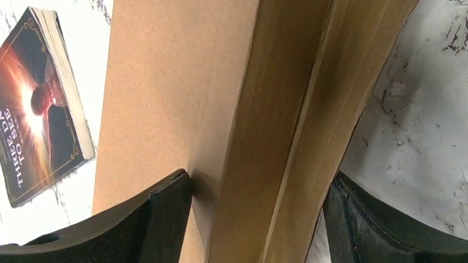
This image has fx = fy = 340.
After a vertical cut through the gripper's center, which piece, right or left, should I keep to hold on to the dark book?
Answer:
Left.
If this photo were printed as a transparency, would the dark book appear on the right or left when viewed face-up?
Answer:
Left.
